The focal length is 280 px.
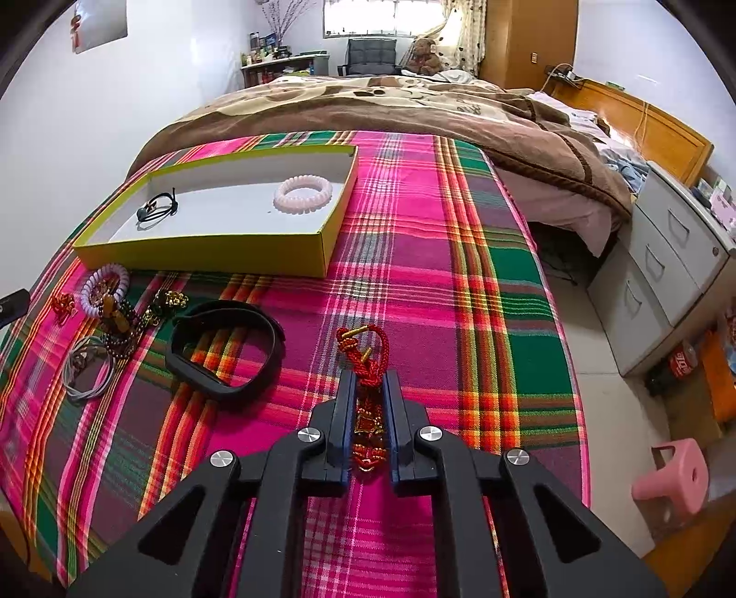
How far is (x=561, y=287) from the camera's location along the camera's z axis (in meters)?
0.864

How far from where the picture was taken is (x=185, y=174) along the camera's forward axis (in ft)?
0.854

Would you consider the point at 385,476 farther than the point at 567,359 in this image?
No

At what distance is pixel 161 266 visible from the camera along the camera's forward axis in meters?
0.173

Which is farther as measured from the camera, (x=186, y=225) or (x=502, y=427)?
(x=186, y=225)

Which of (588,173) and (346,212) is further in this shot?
(588,173)

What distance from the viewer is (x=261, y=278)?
0.172 meters

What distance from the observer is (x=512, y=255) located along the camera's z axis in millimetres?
186

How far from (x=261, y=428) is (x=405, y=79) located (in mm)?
1556

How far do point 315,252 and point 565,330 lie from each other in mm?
907

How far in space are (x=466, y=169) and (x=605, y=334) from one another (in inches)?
35.42

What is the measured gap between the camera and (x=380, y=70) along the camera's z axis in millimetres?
1864

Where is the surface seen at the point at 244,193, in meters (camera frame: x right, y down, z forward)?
(-0.119, -0.112, 0.242)

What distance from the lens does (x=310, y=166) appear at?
0.827ft

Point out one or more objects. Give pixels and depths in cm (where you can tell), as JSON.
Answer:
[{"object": "black band", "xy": [226, 350]}, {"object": "pink bracelet", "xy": [304, 193]}, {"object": "red knotted cord charm", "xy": [368, 368]}, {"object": "yellow box", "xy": [207, 251], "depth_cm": 15.8}, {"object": "plaid cloth", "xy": [414, 230], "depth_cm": 20.1}]

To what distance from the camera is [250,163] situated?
25.4 centimetres

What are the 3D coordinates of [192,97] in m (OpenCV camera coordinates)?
(-1.274, -1.556, 1.346)

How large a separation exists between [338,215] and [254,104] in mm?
909
